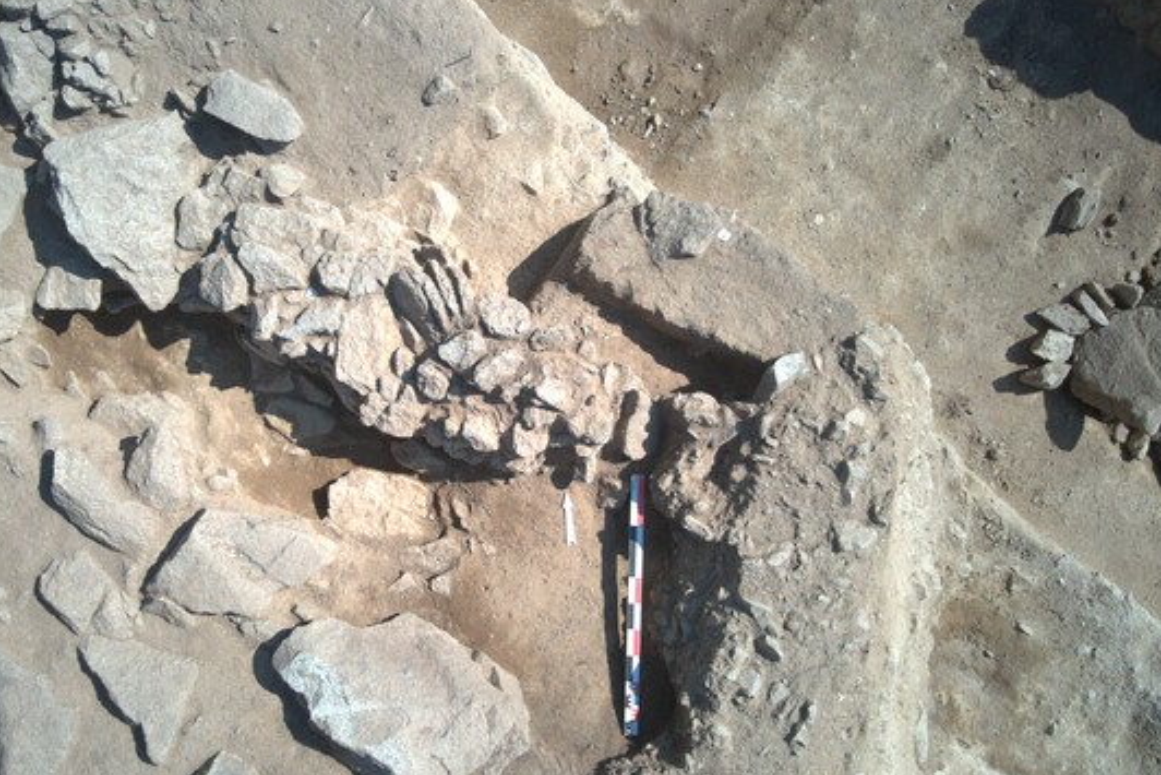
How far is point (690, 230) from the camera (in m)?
2.992
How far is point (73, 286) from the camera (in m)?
3.158
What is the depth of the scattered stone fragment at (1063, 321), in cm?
362.5
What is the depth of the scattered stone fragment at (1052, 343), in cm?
361.5
